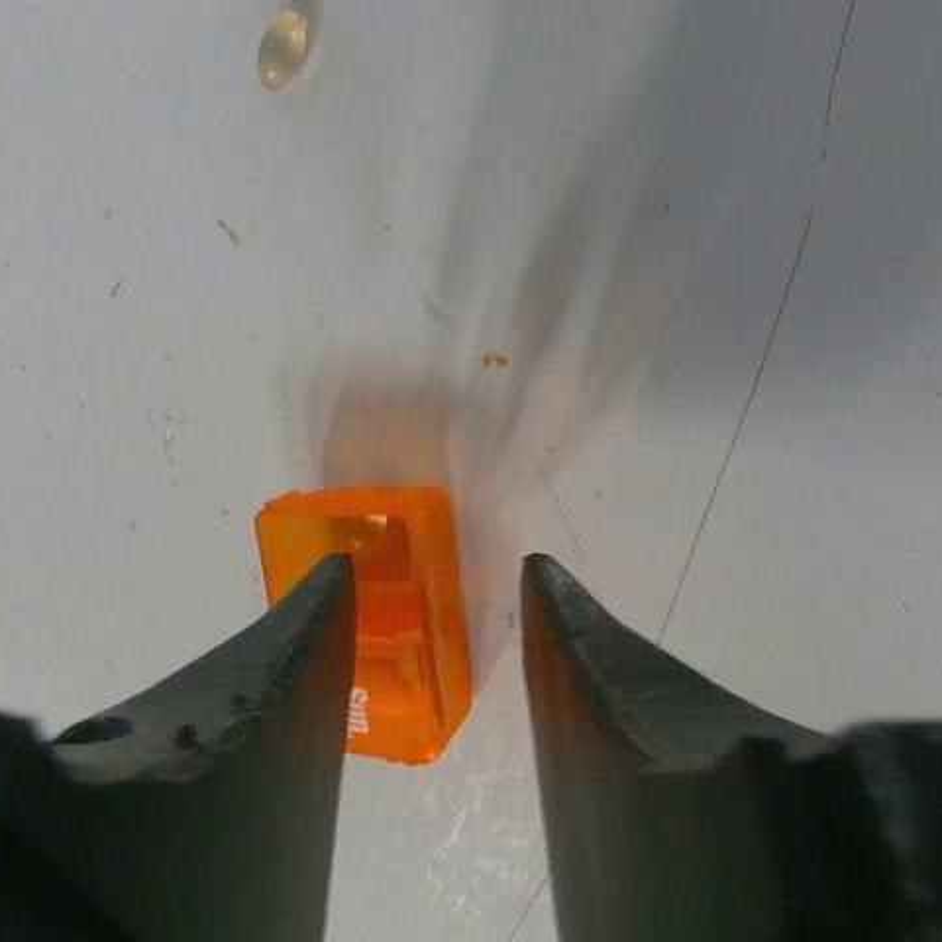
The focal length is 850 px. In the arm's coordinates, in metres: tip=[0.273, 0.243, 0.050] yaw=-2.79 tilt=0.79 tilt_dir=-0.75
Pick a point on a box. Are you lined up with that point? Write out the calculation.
Box: pixel (387, 532)
Going straight down, the gripper lands at: (508, 522)
Error right in the image: about -0.019 m
Error up in the image: about 0.002 m
Image right, in the arm's axes = (cos(yaw), sin(yaw)) = (cos(-2.79), sin(-2.79)) = (-0.939, -0.344)
Image up, in the arm's axes = (-sin(yaw), cos(yaw)) = (0.344, -0.939)
Move = error right * image right + error up * image up = -0.019 * (-0.939, -0.344) + 0.002 * (0.344, -0.939) = (0.019, 0.005) m
Goal = tip + move = (0.273, 0.243) + (0.019, 0.005) = (0.292, 0.248) m
Length of the move = sqrt(0.019^2 + 0.005^2) = 0.01965 m
Lined up (within 0.02 m)? 0.01965 < 0.02, so yes
